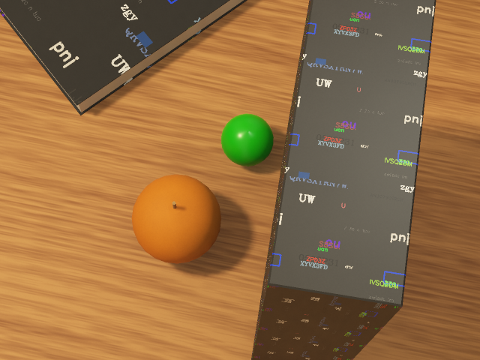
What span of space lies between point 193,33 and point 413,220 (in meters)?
0.229

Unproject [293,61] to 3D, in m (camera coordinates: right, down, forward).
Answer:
(0.043, -0.095, 0.779)

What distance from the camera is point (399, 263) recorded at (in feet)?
1.319

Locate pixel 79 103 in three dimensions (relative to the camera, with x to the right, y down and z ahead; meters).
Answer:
(-0.123, -0.058, 0.742)

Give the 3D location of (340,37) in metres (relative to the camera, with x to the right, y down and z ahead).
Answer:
(0.045, -0.064, 0.434)

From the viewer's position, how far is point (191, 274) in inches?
28.50

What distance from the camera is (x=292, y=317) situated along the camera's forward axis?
0.458 m

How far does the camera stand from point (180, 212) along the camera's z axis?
0.677 meters

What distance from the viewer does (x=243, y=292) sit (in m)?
0.720

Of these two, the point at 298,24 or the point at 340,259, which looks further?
the point at 298,24

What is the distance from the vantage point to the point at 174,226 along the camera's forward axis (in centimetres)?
67.5

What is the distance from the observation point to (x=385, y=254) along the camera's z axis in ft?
1.323

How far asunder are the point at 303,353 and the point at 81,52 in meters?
0.322

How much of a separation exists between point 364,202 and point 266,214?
33.1cm

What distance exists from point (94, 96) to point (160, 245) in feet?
0.473

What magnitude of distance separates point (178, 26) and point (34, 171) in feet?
0.523

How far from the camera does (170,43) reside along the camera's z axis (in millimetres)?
767

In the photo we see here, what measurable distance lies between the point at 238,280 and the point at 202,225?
0.065 meters

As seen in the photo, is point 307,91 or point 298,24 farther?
point 298,24

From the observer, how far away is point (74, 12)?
76.6 centimetres

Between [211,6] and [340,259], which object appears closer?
[340,259]
